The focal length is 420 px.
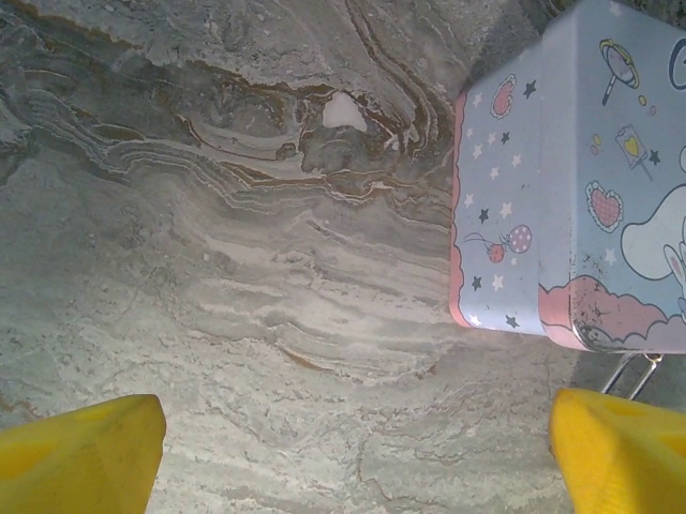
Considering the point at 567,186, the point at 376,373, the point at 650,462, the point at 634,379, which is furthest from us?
the point at 634,379

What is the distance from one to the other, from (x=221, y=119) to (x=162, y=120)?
2.3cm

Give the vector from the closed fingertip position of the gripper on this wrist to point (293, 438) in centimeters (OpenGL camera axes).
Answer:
(-2.4, -4.0, -8.2)

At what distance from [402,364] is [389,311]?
0.084 ft

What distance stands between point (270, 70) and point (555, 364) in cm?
20.9

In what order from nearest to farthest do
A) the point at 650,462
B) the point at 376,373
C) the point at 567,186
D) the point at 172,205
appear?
the point at 650,462, the point at 567,186, the point at 172,205, the point at 376,373

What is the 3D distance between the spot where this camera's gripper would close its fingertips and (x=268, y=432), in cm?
9.3

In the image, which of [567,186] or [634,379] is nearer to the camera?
[567,186]

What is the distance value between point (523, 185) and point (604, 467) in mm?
112

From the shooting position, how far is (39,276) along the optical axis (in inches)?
5.78

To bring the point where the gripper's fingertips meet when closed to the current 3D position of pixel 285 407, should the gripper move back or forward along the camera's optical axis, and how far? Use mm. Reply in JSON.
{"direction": "forward", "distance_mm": 82}

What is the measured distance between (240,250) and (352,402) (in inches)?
3.23

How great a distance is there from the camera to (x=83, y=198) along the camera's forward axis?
0.153 m

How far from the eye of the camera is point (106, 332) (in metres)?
0.153

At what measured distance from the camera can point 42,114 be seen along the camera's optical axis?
5.94 inches

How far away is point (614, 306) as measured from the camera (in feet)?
0.472

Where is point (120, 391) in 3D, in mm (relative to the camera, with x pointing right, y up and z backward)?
(-84, -49, -153)

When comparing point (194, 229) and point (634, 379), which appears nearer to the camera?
point (194, 229)

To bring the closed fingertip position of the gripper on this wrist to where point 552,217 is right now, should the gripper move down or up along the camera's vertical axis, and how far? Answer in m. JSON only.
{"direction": "up", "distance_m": 0.049}

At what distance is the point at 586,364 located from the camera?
0.237m

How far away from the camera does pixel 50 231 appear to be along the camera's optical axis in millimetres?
149

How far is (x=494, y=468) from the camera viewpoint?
0.209 m

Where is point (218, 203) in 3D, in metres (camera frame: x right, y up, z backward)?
(-0.053, 0.022, -0.171)

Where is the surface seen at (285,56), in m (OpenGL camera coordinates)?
(-0.028, 0.090, -0.186)

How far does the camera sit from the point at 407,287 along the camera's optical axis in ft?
0.654

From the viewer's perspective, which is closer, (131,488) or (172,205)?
(131,488)

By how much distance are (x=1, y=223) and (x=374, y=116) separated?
0.154 meters
